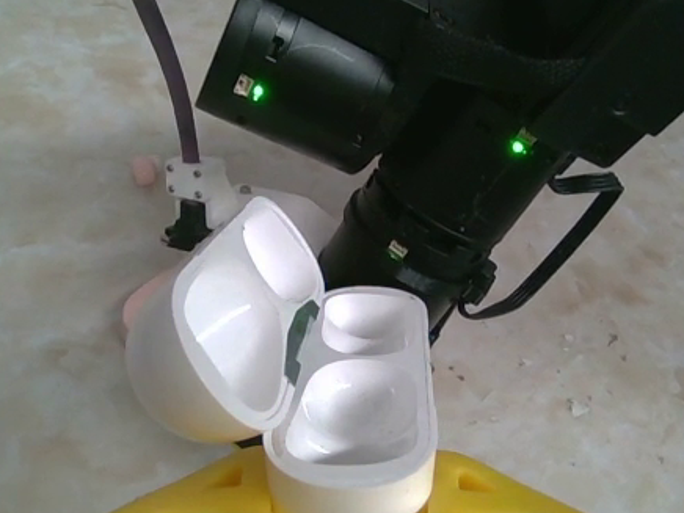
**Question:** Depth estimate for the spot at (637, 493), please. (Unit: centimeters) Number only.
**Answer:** 37.0

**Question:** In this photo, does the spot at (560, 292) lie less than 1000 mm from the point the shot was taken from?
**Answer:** yes

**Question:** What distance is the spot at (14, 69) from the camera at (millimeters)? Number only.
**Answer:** 460

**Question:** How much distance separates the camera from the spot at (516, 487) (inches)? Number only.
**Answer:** 3.0

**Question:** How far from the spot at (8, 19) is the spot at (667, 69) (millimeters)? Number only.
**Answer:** 508

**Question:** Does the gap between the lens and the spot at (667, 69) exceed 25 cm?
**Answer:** no

